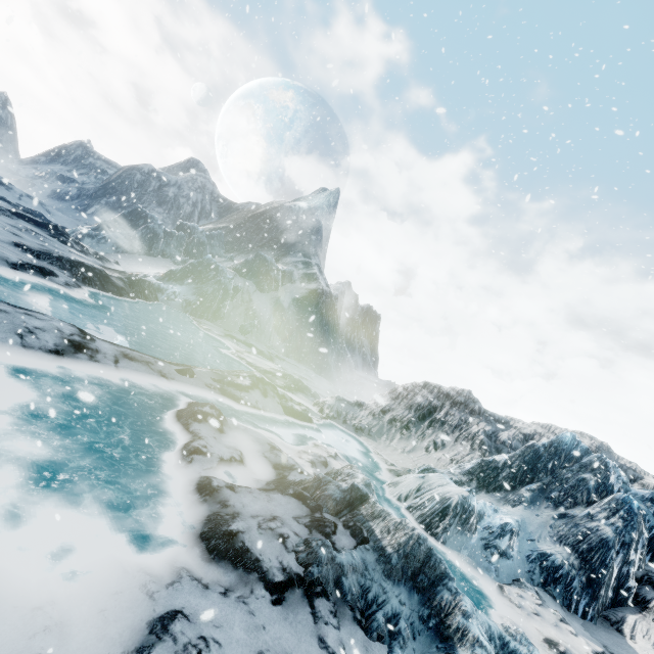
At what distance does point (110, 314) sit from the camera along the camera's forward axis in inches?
590

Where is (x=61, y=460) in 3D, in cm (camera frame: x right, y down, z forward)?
(-404, 203, 498)

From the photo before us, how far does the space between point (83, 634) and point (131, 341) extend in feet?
38.6

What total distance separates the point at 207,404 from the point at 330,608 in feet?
18.4

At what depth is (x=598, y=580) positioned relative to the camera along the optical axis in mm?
9648

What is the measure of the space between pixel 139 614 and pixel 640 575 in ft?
46.8

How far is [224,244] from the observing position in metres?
53.0

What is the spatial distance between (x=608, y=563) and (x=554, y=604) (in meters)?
2.68

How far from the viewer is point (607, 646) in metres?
8.01

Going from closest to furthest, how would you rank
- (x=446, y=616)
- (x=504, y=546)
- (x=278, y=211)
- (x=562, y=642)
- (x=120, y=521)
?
(x=120, y=521) < (x=446, y=616) < (x=562, y=642) < (x=504, y=546) < (x=278, y=211)

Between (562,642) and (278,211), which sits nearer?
(562,642)

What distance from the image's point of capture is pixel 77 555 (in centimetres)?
365

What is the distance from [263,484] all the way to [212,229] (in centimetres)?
5398

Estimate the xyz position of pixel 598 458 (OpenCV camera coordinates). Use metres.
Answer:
(11.52, 5.58, 13.89)

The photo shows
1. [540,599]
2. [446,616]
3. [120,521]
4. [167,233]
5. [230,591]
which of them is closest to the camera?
[230,591]

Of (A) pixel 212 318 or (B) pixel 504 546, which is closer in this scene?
(B) pixel 504 546

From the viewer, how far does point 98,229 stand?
124 feet

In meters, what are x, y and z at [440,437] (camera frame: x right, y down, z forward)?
(6.18, 6.01, 17.73)

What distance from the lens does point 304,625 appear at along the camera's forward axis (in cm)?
394

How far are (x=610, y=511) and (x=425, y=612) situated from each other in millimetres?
11054

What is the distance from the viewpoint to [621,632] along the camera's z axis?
28.6 feet

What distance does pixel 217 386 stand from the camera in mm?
11641
